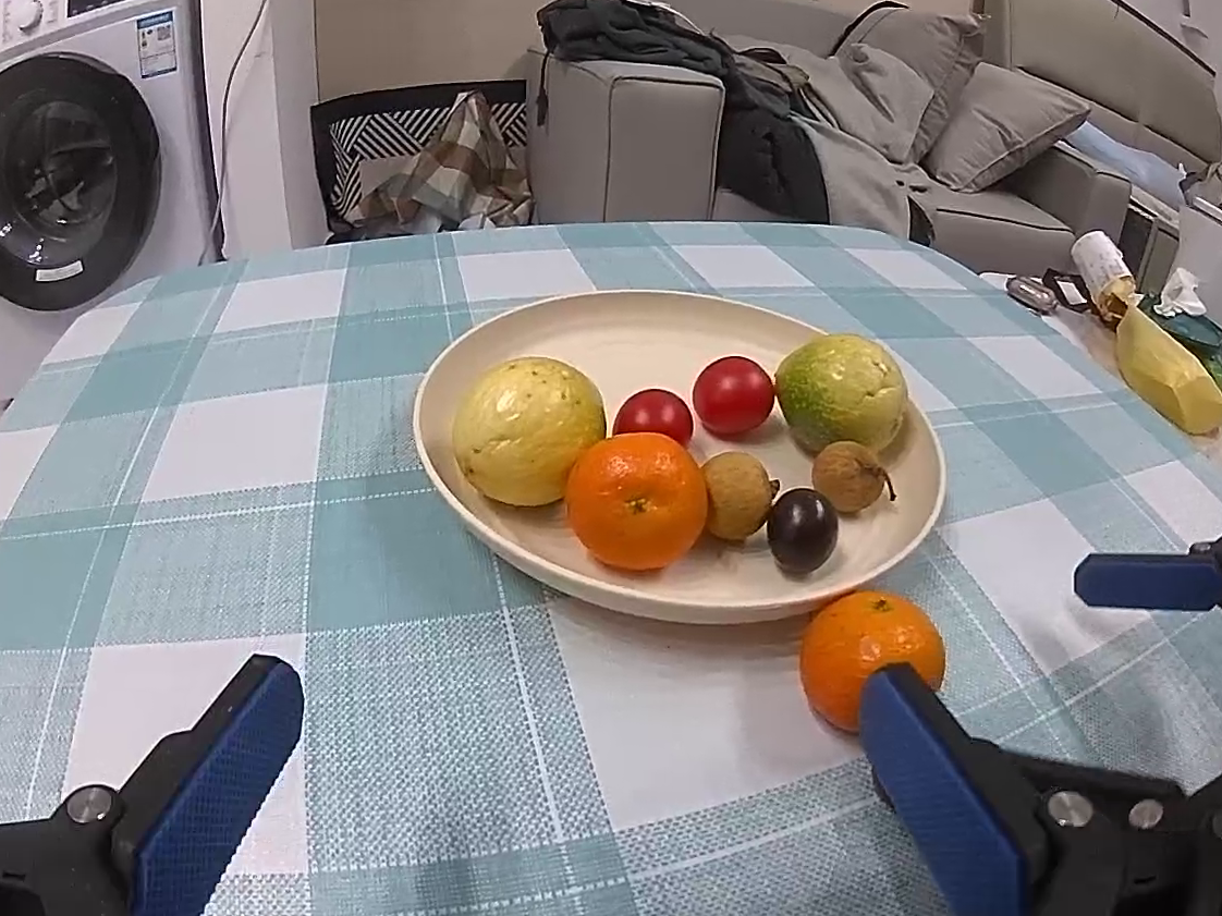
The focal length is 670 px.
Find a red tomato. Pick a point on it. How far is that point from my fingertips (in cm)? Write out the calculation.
Where the fingertips would meet: pixel (581, 646), depth ≈ 13.1 cm
Red tomato: pixel (734, 392), depth ≈ 26.1 cm
Forward = object depth − fingertip depth = 26.1 − 13.1 = 13.0 cm
Right of the fingertips ≈ 6.1 cm
Down from the fingertips ≈ -6.6 cm
Total distance = √(forward² + right² + down²) = √(13.0² + 6.1² + (-6.6)²) = 15.8 cm
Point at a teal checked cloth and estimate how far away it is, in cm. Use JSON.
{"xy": [564, 859], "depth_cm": 13.6}
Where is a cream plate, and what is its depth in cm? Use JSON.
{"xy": [631, 343], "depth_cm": 32.4}
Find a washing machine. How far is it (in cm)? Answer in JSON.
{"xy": [105, 132], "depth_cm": 97.9}
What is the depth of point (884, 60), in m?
1.351
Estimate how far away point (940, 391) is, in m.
0.316
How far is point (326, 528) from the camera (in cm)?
22.1
